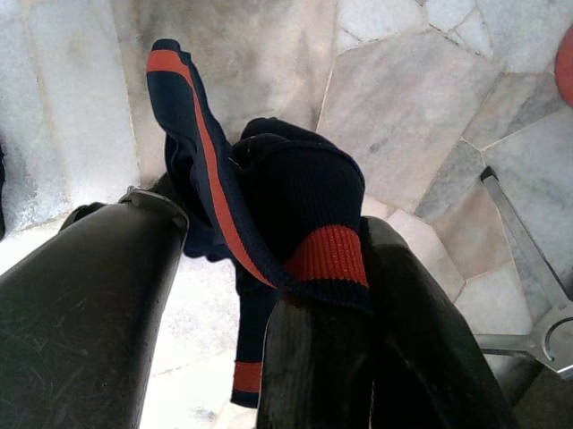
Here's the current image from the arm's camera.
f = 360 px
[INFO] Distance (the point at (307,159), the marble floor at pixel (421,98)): 645 millimeters.
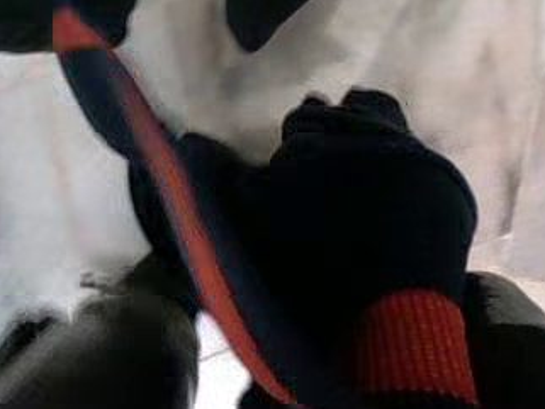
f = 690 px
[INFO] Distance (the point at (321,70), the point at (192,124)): 126 millimeters.
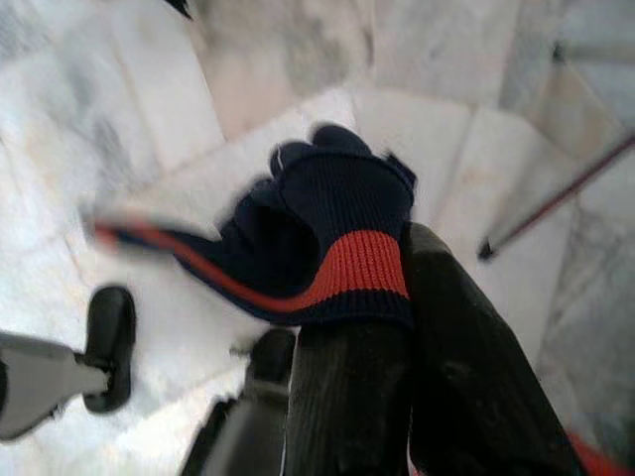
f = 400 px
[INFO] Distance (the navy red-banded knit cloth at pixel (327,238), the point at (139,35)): 743 millimeters.
